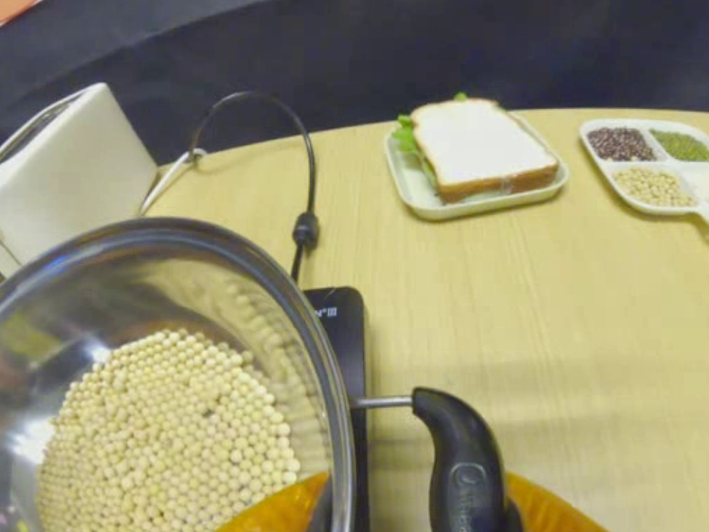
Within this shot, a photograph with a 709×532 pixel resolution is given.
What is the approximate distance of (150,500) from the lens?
0.174m

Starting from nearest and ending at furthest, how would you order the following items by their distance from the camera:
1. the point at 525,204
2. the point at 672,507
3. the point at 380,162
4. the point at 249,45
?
the point at 672,507 → the point at 525,204 → the point at 380,162 → the point at 249,45

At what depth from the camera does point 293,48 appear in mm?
512

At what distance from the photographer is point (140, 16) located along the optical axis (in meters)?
0.445

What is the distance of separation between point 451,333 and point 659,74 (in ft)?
1.895

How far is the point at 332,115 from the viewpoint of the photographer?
0.590 metres

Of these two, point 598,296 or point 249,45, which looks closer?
point 598,296

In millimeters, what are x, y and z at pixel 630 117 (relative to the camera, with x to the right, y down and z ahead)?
(311, -204, 423)

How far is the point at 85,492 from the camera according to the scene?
180mm

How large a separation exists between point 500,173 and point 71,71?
23.10 inches

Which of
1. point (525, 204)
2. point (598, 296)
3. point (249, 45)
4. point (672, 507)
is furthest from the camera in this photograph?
point (249, 45)

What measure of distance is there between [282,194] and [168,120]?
0.294m

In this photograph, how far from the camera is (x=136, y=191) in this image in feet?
1.503

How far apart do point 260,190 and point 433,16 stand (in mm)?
333

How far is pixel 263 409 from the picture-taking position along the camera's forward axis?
199 mm

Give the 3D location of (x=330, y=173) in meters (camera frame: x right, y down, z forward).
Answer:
(-0.025, -0.103, 0.434)

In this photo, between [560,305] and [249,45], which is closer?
[560,305]

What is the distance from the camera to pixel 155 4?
437 mm

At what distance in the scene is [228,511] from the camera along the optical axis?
164 millimetres

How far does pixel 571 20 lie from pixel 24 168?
0.635 m

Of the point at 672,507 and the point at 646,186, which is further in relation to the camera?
the point at 646,186

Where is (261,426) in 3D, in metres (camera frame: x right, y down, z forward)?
(-0.045, 0.084, 0.194)

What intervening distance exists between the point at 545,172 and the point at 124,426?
1.162ft
